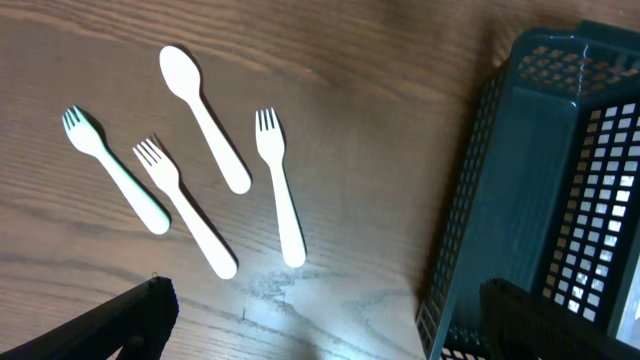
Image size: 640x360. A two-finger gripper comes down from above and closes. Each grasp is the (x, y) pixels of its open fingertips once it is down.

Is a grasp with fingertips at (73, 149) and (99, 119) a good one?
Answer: Yes

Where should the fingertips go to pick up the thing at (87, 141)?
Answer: [[68, 148], [105, 120]]

